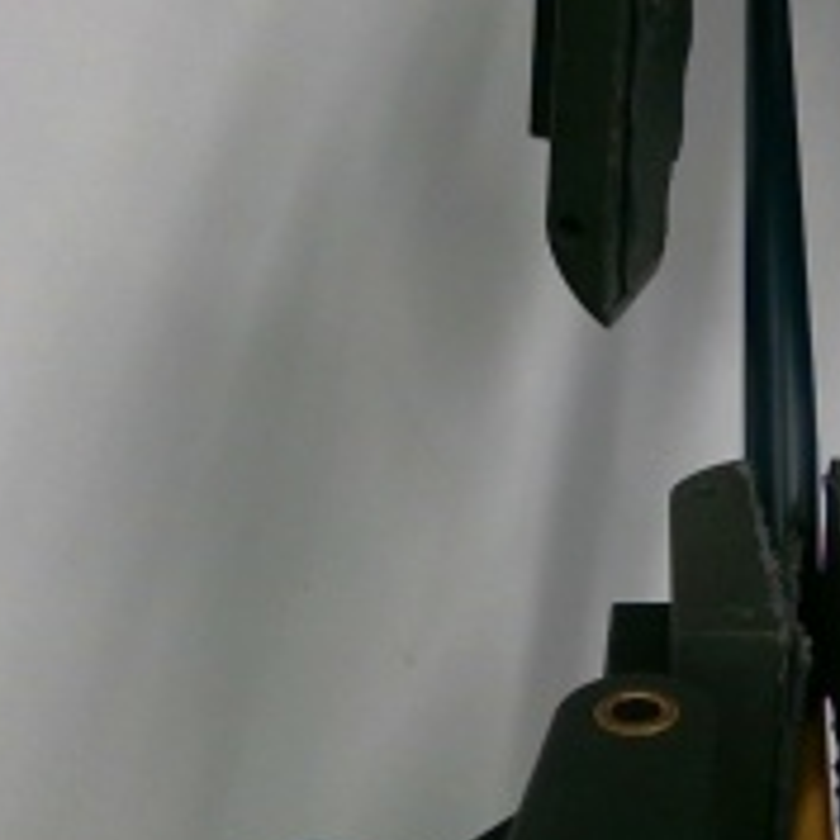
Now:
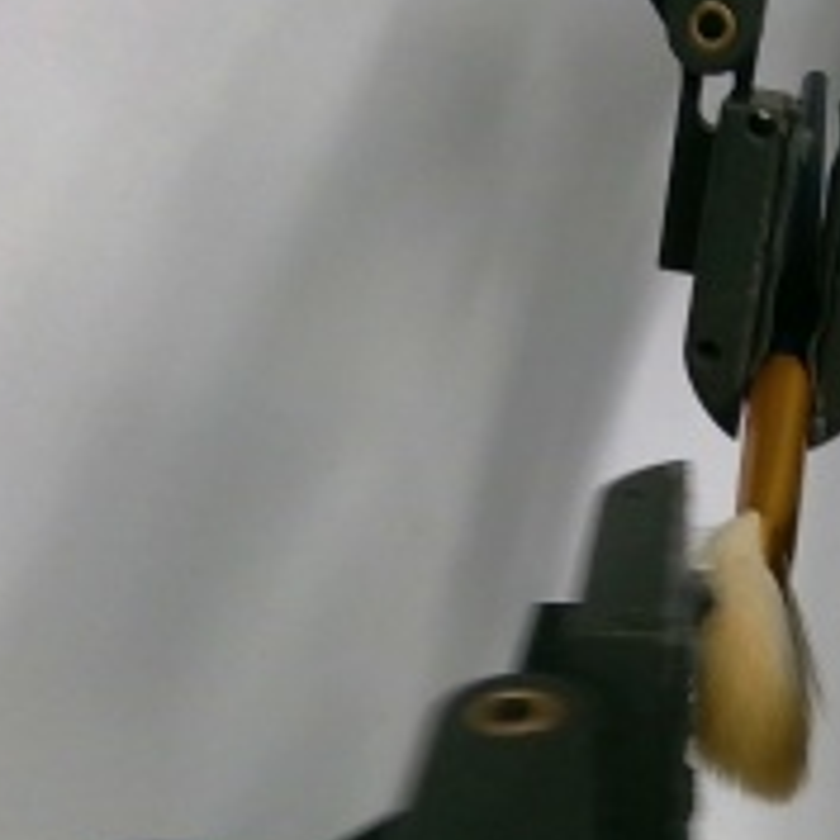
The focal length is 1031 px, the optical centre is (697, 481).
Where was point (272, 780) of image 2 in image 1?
out of view
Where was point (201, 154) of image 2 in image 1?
[137, 193]
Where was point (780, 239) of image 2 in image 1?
moved
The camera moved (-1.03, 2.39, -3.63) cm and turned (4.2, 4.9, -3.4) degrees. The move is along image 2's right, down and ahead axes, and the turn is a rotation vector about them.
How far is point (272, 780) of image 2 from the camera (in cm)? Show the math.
Same point in image 1: out of view, so can't triangulate
Estimated depth: about 17.5 cm
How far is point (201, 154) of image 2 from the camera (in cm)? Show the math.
Same point in image 1: (137, 193)
Lens distortion: small
With the camera's turn undone = (137, 193) rotated by (-4.2, -4.9, 3.4) degrees = (46, 224)
Parallax in x = 46 - 201 = -155 px
Pixels from centre = 46 - 697 = -651 px
Depth = (focal length * move right - pixels from centre * move ahead) / parallax = (1031 * (-1.03) - (-651) * (-3.63)) / (-155) = (-1061.93 - 2363.13) / (-155) = -3425.06 / (-155) = 22.1 cm
